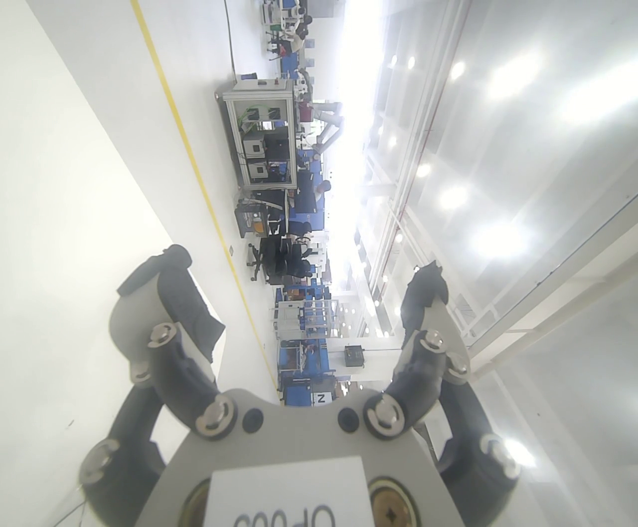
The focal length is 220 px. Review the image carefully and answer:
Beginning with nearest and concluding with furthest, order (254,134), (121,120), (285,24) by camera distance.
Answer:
(121,120) < (254,134) < (285,24)

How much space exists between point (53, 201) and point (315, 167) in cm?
397.4

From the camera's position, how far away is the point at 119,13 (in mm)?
1336

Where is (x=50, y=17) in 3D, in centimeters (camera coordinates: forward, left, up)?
(97.5, 112.8, 107.1)

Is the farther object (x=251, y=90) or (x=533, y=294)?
(x=533, y=294)

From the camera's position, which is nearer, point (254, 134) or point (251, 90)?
point (251, 90)

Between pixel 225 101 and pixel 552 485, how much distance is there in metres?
7.281

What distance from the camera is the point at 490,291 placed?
13.634 feet

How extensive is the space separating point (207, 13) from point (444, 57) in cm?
418.8

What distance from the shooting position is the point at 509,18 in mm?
3182

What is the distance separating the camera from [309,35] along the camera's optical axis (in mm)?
5104

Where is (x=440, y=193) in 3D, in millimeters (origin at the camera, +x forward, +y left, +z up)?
(4849, -2922, 1479)

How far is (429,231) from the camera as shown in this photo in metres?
5.382

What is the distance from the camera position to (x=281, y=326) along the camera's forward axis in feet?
18.877

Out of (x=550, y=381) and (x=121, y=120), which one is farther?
(x=550, y=381)

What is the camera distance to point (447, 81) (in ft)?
14.230

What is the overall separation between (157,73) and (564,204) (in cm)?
465.6

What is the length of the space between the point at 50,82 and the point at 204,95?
266.4 cm

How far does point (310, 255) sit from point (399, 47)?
5343 millimetres

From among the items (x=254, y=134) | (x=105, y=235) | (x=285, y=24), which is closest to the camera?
(x=105, y=235)

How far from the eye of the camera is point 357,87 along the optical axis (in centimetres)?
591.2

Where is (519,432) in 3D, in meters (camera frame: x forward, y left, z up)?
(4.106, -3.921, -3.156)

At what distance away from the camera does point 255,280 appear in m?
4.021
